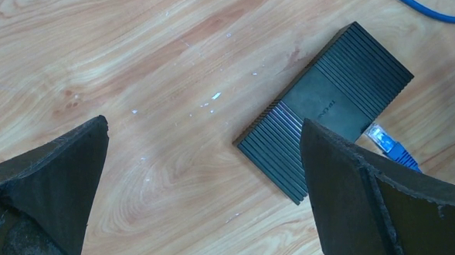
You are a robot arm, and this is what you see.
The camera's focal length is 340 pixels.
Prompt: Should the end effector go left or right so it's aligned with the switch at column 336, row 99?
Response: right

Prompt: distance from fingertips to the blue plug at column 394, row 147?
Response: approx. 19.9 cm

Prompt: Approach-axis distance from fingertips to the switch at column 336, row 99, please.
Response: approx. 7.6 cm

